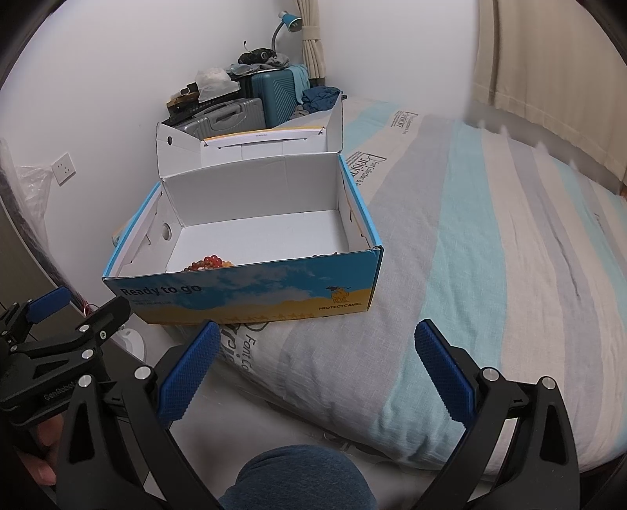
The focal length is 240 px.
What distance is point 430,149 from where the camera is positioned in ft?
2.433

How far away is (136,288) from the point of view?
232mm

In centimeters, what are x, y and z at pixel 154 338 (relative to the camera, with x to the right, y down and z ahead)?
(-74.2, 37.1, 84.8)

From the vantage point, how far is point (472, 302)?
307 mm

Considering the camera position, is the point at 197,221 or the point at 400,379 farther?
the point at 197,221

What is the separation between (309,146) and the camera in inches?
23.32

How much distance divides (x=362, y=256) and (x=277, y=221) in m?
0.255

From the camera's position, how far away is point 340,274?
24.7 centimetres

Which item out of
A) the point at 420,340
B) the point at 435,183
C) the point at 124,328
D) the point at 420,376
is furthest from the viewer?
the point at 124,328

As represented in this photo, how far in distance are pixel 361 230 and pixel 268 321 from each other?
16.8 centimetres

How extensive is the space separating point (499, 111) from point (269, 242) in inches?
52.36

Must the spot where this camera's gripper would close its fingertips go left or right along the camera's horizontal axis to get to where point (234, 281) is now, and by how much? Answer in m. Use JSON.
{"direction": "left", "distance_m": 0.090}

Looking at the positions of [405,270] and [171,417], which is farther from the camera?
[405,270]

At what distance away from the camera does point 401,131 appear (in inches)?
34.48

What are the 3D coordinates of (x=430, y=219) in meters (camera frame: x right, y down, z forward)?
(0.221, -0.073, 0.444)

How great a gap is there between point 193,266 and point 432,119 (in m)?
1.186

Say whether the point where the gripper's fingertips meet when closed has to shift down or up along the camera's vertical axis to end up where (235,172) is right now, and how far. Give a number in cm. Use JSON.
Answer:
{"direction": "up", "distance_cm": 18.2}

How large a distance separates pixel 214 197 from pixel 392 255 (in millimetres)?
336

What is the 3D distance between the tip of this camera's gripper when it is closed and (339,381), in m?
0.176

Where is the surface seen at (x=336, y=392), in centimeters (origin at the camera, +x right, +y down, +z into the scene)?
(1.9, 16.6, 25.9)

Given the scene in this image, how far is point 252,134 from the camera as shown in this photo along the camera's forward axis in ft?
1.860

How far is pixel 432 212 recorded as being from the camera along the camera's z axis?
463mm

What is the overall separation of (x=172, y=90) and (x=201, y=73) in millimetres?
171

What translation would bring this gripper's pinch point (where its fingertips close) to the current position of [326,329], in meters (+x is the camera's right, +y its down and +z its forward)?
(0.006, 0.057, 0.170)

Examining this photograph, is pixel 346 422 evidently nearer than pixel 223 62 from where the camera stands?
Yes

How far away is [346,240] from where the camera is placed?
40.5cm

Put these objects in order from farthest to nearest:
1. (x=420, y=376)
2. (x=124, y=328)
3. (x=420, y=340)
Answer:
(x=124, y=328) > (x=420, y=376) > (x=420, y=340)
